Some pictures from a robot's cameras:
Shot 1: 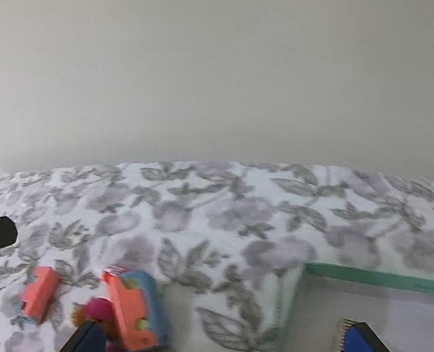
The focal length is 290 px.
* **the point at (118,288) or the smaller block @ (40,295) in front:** the point at (118,288)
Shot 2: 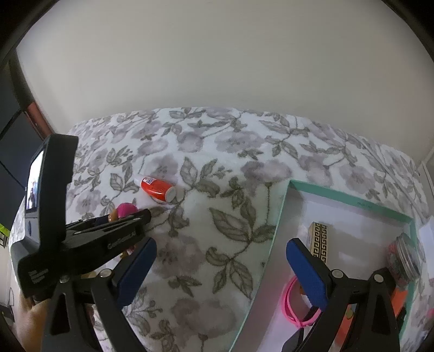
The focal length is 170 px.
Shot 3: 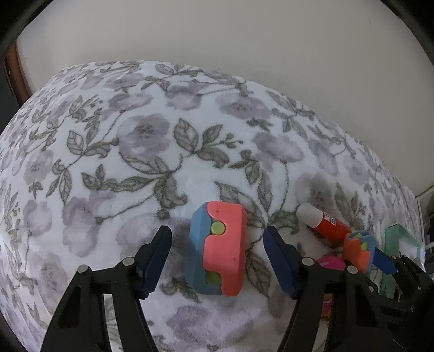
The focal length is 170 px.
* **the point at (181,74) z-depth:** 23.3 cm
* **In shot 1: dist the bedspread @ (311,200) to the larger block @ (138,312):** 22.4 cm
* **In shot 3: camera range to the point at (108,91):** 19.6 cm
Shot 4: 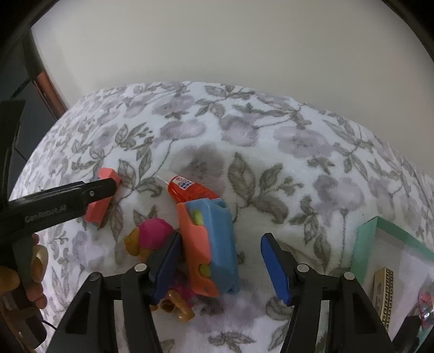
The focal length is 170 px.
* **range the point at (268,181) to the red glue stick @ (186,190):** 7.9 cm
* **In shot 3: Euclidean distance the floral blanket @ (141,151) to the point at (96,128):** 8.3 cm
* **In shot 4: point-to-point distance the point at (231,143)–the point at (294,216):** 10.7 cm
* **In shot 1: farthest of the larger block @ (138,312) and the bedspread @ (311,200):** the bedspread
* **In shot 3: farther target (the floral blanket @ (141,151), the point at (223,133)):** the point at (223,133)
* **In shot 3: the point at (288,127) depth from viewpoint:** 20.8 cm
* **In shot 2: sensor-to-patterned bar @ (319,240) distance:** 14.2 cm
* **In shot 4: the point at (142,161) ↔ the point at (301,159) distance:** 19.0 cm
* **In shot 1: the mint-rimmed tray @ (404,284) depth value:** 18.6 cm
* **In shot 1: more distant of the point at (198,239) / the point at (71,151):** the point at (71,151)
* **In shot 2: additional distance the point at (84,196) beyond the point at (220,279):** 9.5 cm
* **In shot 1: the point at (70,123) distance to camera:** 52.8 cm
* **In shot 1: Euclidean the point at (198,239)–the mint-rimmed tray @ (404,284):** 21.0 cm
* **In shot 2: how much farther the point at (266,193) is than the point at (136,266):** 13.0 cm
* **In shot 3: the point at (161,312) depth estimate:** 9.7 cm
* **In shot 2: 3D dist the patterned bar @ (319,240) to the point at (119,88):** 60.0 cm
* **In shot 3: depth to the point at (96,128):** 16.1 cm
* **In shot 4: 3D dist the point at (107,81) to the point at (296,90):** 59.3 cm
